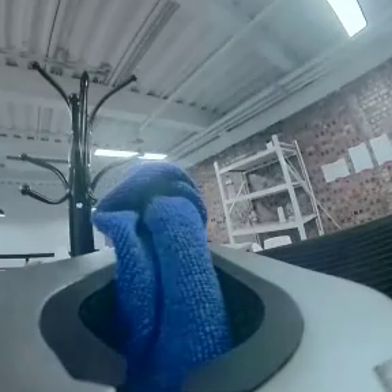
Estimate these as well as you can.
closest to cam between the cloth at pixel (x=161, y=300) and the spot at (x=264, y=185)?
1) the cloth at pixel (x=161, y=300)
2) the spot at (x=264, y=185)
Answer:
1
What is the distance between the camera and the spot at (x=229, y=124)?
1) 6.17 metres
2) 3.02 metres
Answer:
2
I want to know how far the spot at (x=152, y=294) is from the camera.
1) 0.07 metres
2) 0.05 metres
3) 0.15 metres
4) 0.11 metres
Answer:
1
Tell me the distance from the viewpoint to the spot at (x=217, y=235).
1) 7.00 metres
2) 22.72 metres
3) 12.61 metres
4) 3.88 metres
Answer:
4
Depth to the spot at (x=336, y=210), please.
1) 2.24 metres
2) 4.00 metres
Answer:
1
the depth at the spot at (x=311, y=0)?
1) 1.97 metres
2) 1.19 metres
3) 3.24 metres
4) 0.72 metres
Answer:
2
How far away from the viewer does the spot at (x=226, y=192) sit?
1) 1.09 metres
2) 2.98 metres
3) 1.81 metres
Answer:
2
